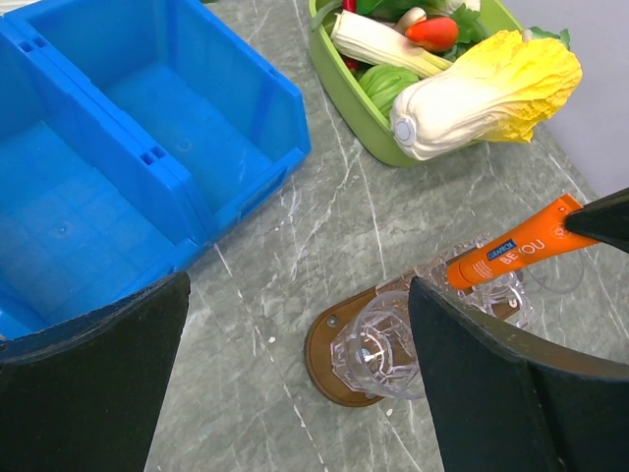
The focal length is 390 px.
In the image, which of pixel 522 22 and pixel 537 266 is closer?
pixel 537 266

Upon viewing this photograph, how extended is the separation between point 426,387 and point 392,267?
1.108ft

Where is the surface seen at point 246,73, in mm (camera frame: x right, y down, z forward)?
(-68, -167, 388)

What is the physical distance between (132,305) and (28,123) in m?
0.384

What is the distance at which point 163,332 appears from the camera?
124 millimetres

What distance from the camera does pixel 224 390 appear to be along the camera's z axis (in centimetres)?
35.5

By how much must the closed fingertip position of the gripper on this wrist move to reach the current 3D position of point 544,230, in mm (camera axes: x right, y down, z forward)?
(183, -24, 143)

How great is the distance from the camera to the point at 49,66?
307 millimetres

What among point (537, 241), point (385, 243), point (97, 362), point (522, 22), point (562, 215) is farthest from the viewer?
point (522, 22)

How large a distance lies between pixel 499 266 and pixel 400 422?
0.188 meters

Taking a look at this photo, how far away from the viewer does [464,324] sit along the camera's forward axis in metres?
0.096

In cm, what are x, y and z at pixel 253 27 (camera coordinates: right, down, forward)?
(-8.5, -29.8, 53.9)

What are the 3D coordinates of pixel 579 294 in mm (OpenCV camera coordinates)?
(372, 78, 533)

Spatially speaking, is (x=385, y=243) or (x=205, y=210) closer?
(x=205, y=210)

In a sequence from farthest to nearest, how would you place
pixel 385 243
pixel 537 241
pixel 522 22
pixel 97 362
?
pixel 522 22
pixel 385 243
pixel 537 241
pixel 97 362

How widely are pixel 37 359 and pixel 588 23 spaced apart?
79.9 cm

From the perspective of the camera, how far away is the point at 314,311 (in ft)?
1.346

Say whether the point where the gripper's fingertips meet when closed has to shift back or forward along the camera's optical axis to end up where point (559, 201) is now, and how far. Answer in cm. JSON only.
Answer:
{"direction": "forward", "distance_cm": 12.8}

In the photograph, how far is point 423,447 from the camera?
0.389 metres

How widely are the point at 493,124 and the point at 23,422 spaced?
0.451 m

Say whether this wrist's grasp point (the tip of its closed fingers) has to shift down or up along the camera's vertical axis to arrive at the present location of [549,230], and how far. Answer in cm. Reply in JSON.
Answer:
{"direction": "up", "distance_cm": 2.4}

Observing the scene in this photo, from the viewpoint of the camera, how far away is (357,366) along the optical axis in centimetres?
31.4

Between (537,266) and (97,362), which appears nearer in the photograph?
(97,362)

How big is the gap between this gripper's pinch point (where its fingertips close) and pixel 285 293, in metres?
0.263

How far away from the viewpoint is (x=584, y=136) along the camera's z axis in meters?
0.655

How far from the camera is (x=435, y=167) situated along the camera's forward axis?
541 millimetres

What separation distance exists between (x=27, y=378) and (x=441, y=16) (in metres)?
0.655
